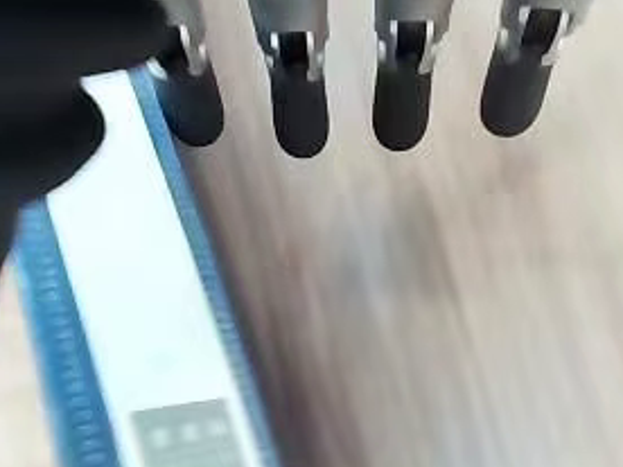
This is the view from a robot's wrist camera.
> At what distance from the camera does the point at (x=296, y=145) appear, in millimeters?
approx. 177 mm
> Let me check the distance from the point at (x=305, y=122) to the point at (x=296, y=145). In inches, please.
approx. 0.3 in
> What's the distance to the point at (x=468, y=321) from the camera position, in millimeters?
approx. 229 mm
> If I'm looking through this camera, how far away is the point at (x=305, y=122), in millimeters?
approx. 172 mm
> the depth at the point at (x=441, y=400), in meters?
approx. 0.219 m
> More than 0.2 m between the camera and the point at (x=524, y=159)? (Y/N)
Y
